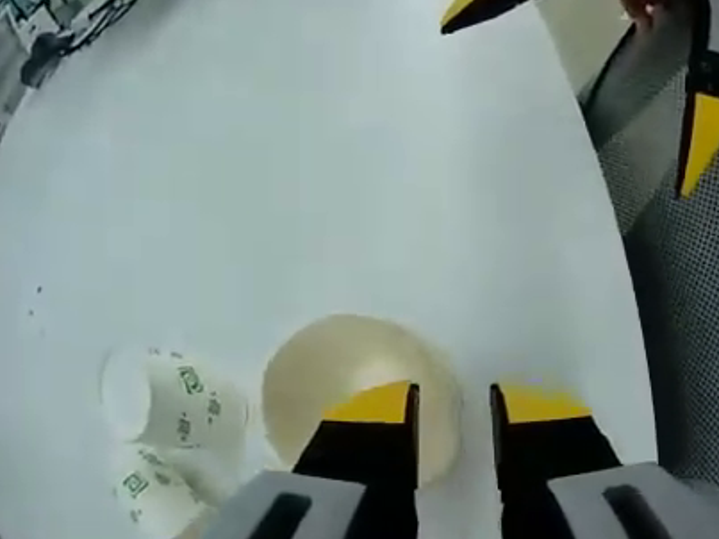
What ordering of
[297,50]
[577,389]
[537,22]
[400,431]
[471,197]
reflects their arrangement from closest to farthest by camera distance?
[400,431] < [577,389] < [471,197] < [537,22] < [297,50]

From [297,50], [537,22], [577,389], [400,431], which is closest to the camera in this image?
[400,431]

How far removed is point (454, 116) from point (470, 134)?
0.021m

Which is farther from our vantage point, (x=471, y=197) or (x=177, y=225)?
(x=177, y=225)

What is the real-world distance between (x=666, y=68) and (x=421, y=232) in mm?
211

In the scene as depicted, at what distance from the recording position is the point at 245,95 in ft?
1.090

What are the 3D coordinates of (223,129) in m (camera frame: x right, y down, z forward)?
(-0.134, -0.123, 0.325)

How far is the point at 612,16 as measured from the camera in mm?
1259

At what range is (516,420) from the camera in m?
0.090

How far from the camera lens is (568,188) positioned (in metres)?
0.225

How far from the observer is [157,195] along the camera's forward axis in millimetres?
321

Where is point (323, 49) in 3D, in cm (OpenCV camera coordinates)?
(-4.5, -21.2, 32.7)

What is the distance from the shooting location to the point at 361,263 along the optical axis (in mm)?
248

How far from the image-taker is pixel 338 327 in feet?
0.459

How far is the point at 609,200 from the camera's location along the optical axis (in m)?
0.214

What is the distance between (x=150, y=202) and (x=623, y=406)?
0.410 meters

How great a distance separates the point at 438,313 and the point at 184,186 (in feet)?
0.809

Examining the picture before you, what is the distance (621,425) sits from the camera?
0.173m

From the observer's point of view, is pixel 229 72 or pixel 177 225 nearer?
pixel 177 225

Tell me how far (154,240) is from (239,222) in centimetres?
9.7

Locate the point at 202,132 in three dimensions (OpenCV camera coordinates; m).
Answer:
(-0.160, -0.123, 0.332)

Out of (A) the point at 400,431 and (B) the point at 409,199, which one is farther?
(B) the point at 409,199

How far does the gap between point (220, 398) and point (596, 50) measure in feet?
6.031
